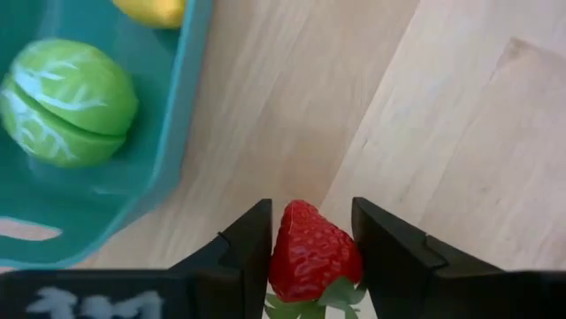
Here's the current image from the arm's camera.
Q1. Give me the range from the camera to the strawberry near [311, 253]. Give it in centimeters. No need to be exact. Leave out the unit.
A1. 8

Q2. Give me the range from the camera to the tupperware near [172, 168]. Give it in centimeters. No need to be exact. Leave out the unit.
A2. 13

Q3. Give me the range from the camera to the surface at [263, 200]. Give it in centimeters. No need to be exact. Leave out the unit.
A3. 10

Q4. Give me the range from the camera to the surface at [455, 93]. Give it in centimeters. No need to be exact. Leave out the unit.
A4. 14

